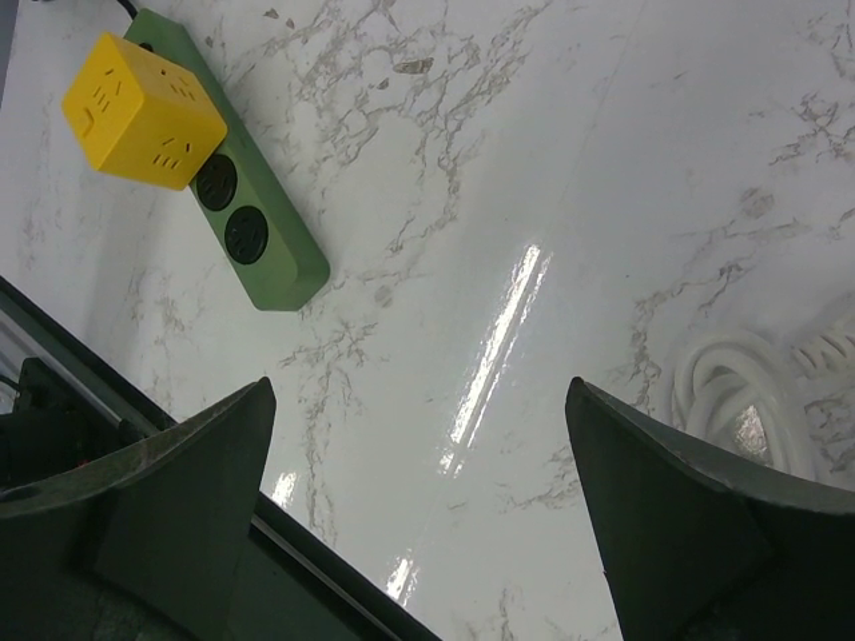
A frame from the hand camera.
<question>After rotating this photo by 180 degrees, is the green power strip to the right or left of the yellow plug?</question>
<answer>Left</answer>
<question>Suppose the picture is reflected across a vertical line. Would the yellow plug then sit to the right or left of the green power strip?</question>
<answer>Right</answer>
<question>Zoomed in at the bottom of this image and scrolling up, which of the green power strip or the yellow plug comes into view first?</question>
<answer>The green power strip</answer>
